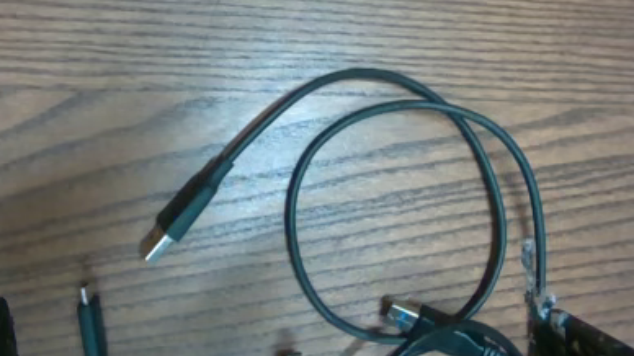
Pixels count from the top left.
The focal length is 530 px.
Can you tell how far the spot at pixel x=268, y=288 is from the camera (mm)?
Looks like 224 millimeters.
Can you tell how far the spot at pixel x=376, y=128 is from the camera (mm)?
Looks like 236 millimeters.
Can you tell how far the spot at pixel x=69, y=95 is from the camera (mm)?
Looks like 203 millimeters.
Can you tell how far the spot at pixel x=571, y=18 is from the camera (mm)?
Looks like 263 millimeters.
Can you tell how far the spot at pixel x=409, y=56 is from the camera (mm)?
Looks like 241 millimeters.
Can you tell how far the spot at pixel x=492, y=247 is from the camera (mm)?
Looks like 251 millimeters.
